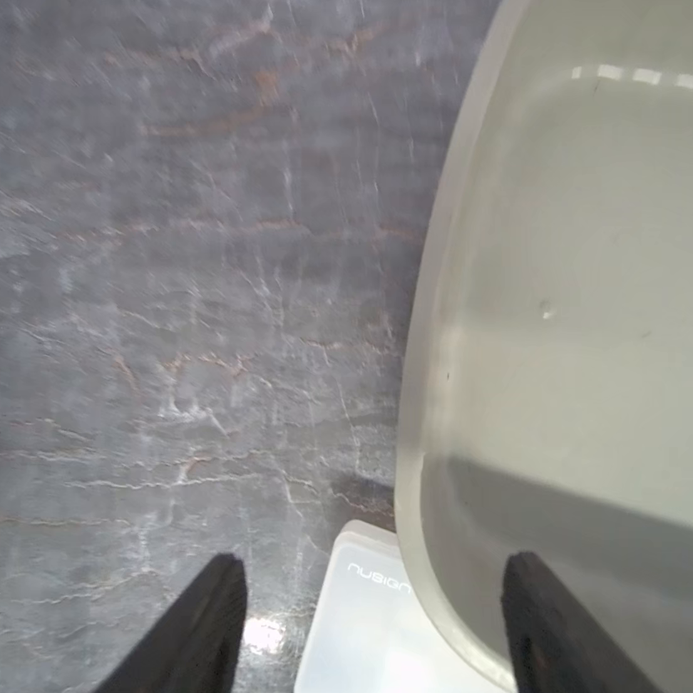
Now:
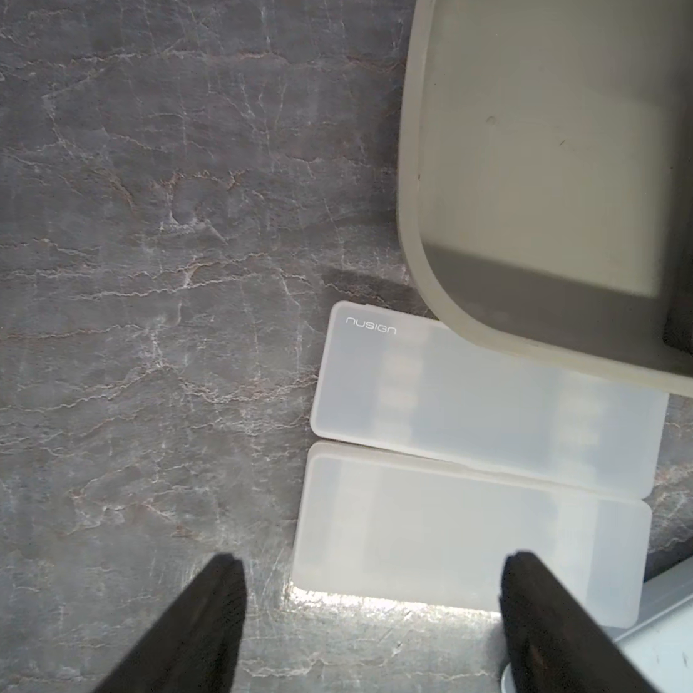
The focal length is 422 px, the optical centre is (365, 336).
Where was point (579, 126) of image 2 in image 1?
[682, 314]
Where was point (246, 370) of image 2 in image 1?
hidden
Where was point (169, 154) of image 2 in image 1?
[176, 334]
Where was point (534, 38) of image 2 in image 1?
[621, 200]
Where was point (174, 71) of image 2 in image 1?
[189, 243]
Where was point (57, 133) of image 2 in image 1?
[71, 308]
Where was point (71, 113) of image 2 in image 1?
[85, 288]
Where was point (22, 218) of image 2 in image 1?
[30, 396]
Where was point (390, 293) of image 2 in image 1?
hidden
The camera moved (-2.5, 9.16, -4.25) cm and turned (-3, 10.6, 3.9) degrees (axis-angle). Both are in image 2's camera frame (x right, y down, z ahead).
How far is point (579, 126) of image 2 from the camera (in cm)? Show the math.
Same point in image 1: (682, 314)
Lens distortion: small, but non-square pixels can throw off triangulation
Depth ≈ 25.8 cm
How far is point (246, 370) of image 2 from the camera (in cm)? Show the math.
Same point in image 1: hidden, so can't triangulate
Depth ≈ 24.0 cm
